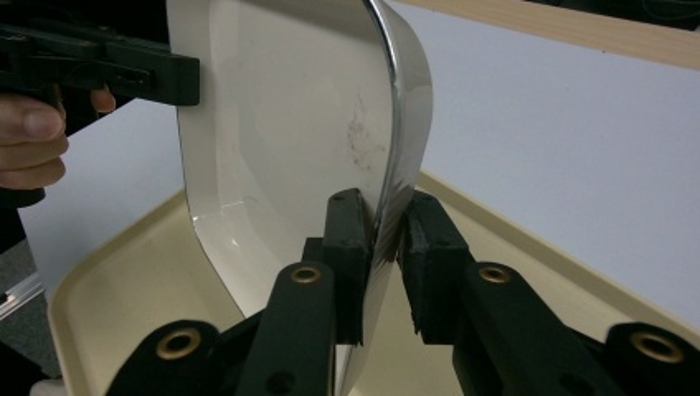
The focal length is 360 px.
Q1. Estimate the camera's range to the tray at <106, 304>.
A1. Roughly 26.1 cm from the viewpoint.

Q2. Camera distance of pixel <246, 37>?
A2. Roughly 15.6 cm from the viewpoint.

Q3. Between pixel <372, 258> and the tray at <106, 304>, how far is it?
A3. Around 26.3 cm.

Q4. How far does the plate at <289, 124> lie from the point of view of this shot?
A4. The plate at <289, 124> sits about 15.0 cm away.

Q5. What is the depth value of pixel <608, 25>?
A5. The depth is 38.1 cm.

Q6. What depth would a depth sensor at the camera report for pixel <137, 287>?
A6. About 26.4 cm from the camera.

